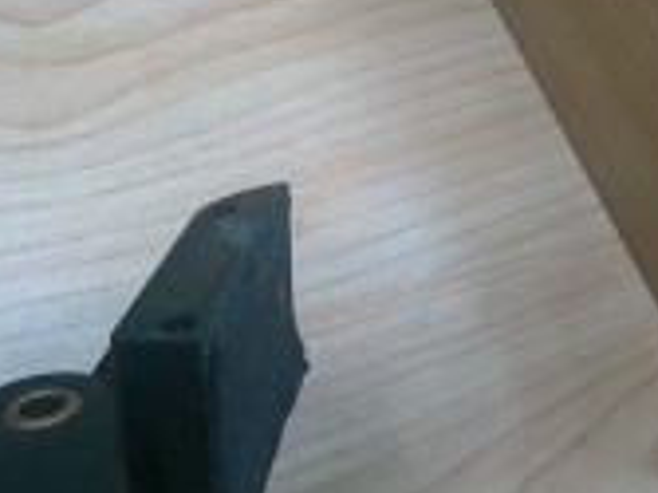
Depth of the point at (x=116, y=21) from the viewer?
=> Its depth is about 6.9 inches.
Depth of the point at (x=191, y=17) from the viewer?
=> Its depth is about 7.0 inches.
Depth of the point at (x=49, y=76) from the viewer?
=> Its depth is about 6.6 inches.
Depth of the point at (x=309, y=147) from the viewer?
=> Its depth is about 6.6 inches.
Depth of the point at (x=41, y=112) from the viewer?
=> Its depth is about 6.4 inches.
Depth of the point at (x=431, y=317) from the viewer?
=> Its depth is about 6.0 inches.
